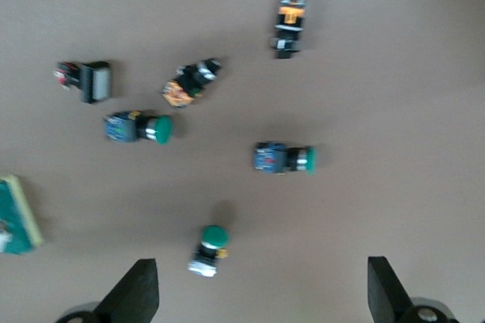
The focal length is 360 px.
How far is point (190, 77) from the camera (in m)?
0.44
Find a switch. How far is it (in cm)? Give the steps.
Pixel: (8, 227)
Opposite edges: (16, 176), (16, 254)
Size in the image = 254 - 176 = 78 px
Actual size ≈ 12.0 cm
Distance from the camera = focal length * actual size / size in the image = 360 * 12.0 / 78 = 55.4 cm
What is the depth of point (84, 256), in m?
0.58
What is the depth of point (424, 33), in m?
0.43
